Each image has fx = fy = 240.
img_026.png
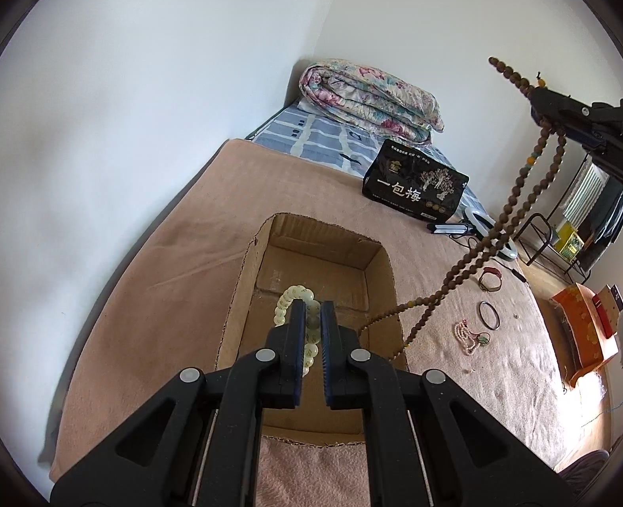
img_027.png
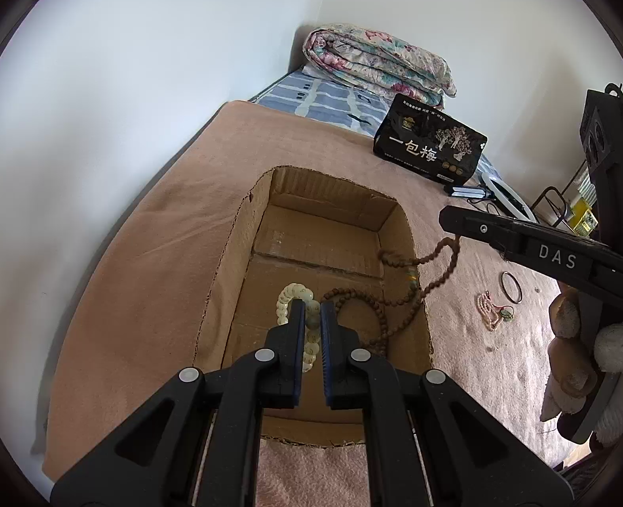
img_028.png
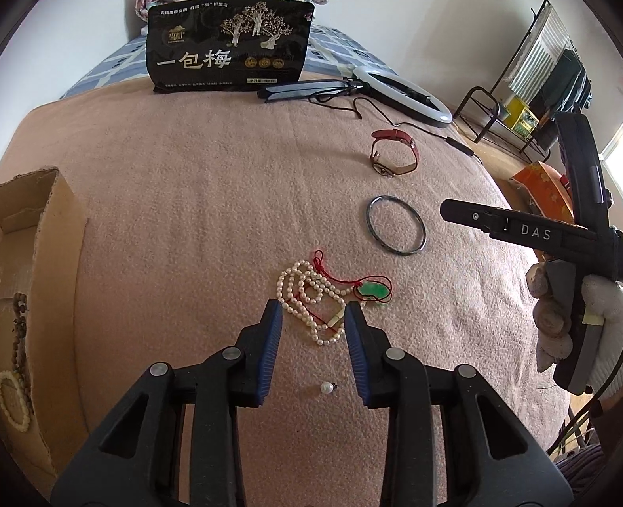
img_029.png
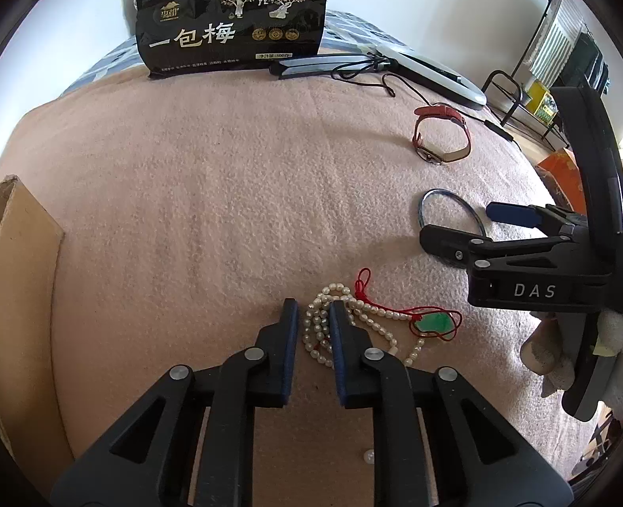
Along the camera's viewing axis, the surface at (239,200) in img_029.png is 14.5 centimeters out.
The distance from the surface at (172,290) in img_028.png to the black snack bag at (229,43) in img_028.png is 32.5 centimeters.
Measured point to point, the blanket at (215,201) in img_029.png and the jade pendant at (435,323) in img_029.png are 15.2 centimeters apart.
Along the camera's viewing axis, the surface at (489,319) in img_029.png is 13.4 centimeters out.
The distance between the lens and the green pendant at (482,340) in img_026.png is 34.1 centimeters.
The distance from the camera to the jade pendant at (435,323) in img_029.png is 12.6 centimeters.
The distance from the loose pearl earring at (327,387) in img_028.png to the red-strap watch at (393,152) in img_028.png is 29.9 centimeters.
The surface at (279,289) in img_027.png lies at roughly 24.4 centimeters from the camera.
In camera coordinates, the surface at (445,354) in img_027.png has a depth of 24.3 centimeters.
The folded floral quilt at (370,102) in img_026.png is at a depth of 96.6 centimeters.
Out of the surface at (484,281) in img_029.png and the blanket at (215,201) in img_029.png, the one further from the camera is the blanket at (215,201) in img_029.png.
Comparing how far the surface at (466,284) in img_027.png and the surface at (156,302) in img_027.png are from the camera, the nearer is the surface at (156,302) in img_027.png.
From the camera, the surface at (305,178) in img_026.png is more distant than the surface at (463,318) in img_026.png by 15.8 centimeters.
